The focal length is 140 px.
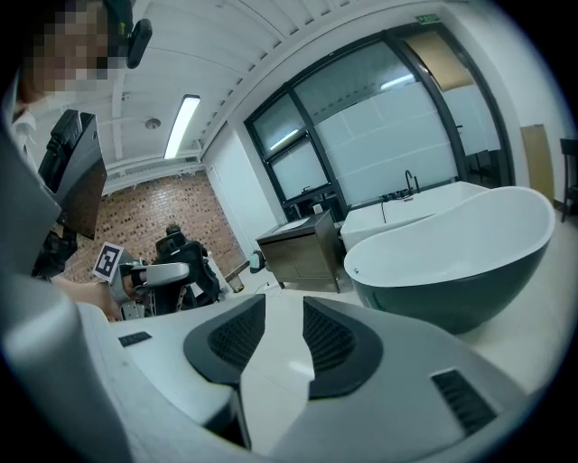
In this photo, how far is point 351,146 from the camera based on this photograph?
1.429 m

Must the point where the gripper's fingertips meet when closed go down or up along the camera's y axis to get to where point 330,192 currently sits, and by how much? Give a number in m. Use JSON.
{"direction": "up", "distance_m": 0.589}

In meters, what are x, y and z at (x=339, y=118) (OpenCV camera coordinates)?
(0.669, -1.393, 1.356)

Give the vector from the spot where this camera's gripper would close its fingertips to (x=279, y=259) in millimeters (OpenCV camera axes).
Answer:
(-57, 256, 1356)

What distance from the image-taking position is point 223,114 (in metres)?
1.683

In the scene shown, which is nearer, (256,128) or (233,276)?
(256,128)

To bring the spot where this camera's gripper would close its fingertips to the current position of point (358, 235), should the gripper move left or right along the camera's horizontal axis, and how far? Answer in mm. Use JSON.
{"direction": "right", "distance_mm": 611}

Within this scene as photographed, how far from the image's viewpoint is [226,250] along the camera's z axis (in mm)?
2750

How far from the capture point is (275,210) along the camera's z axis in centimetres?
211.8

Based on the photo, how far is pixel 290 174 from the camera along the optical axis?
201.4 centimetres

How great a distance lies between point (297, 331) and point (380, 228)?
1.066 meters

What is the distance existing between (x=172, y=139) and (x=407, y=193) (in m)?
2.987

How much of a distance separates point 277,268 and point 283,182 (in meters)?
1.359

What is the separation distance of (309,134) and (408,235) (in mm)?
1623

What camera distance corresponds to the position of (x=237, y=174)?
7.086ft

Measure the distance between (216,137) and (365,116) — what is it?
2.436 meters

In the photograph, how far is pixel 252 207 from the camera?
2.275 metres

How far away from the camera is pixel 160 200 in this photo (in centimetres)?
190.0

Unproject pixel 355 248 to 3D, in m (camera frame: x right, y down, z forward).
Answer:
(0.503, 0.126, 0.914)

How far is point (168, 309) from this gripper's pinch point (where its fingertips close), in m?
0.248

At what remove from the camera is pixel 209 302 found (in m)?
1.250

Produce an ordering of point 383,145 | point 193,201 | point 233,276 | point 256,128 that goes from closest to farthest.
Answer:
point 383,145
point 256,128
point 193,201
point 233,276

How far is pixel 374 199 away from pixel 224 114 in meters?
2.557

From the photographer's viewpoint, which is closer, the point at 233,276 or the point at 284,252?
the point at 284,252

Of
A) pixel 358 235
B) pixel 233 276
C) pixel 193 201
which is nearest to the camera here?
pixel 358 235

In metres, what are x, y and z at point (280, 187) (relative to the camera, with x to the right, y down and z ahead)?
(-0.083, -0.713, 2.199)

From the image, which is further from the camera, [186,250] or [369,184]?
[369,184]
